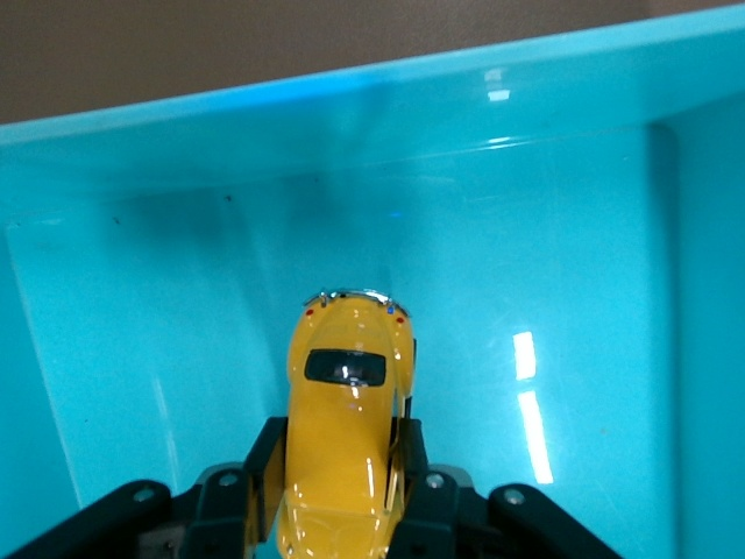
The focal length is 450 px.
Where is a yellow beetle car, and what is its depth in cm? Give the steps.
Position in the image: (350, 363)
Edges: (289, 421), (396, 428)
Size in pixels = √((396 - 289)² + (428 - 421)²) = 107 px
Actual size ≈ 3.5 cm
Depth = focal length × actual size / size in pixels = 450 × 3.5 / 107 = 14.7 cm
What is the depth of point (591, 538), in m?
0.094
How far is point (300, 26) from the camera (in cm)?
17.3
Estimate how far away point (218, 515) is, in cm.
10.2
